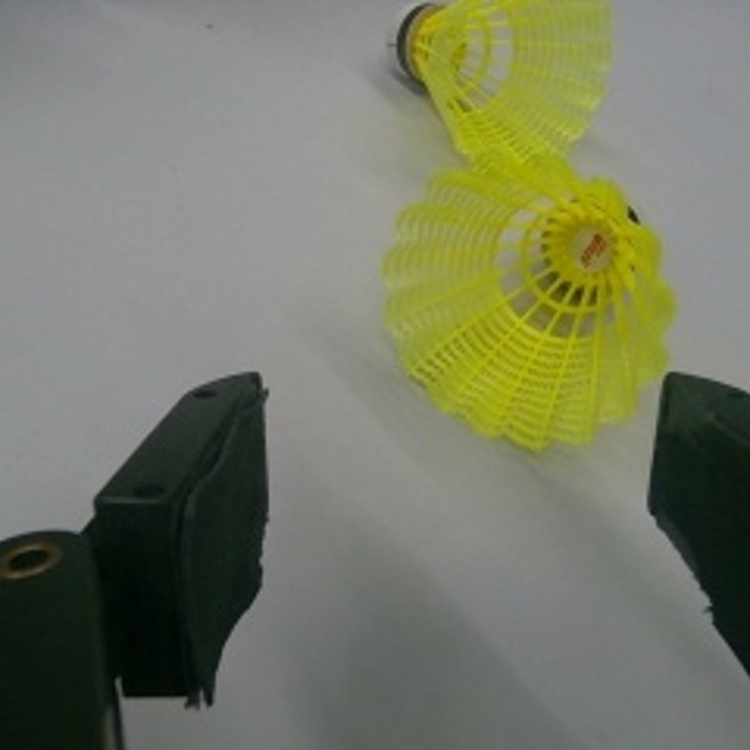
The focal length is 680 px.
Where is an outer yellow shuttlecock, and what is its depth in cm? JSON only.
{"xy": [529, 317], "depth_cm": 18.0}
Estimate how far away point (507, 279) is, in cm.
17.6
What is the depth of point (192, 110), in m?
0.23
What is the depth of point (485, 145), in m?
0.22
